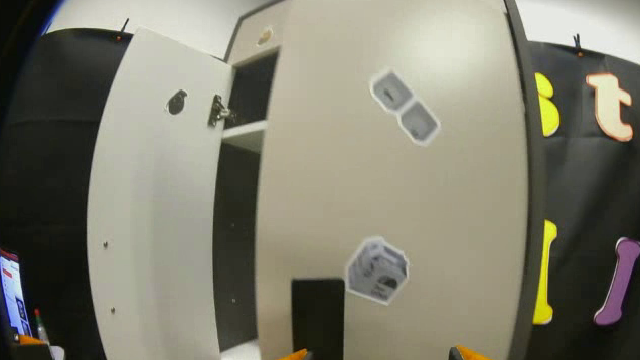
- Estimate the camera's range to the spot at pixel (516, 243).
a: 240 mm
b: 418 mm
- a
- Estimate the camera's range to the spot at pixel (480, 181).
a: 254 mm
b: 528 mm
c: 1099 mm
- a
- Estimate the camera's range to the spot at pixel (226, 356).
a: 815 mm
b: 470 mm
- b
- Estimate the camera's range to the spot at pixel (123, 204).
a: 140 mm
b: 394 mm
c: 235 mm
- b
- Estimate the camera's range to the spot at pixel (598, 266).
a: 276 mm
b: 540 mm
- b
